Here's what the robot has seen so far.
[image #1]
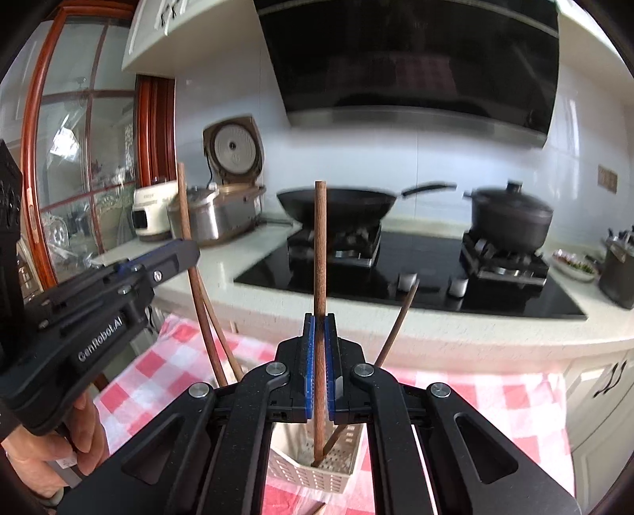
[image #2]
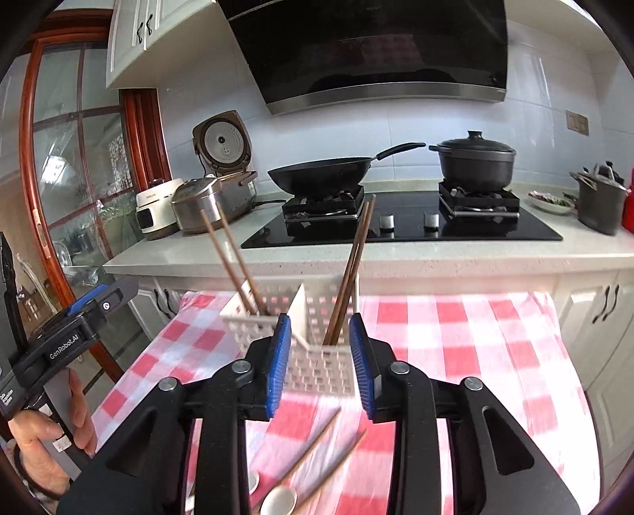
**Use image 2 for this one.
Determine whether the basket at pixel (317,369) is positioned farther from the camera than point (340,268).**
No.

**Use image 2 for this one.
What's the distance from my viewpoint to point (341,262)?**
The estimated depth of point (341,262) from the camera is 44.8 cm.

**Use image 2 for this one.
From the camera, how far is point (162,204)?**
The camera sees point (162,204) at a depth of 85.0 cm.

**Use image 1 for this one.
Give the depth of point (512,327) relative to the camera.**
The camera sees point (512,327) at a depth of 31.2 cm.

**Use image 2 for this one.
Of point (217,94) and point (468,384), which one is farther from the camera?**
From the camera's viewpoint, the farther of point (468,384) and point (217,94) is point (217,94).

